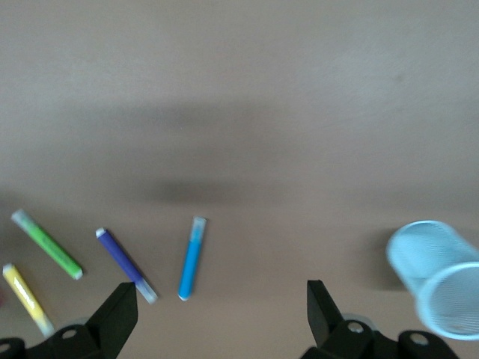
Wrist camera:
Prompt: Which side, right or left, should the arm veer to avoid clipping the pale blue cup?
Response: left

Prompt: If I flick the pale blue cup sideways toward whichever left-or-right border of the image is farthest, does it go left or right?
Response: left

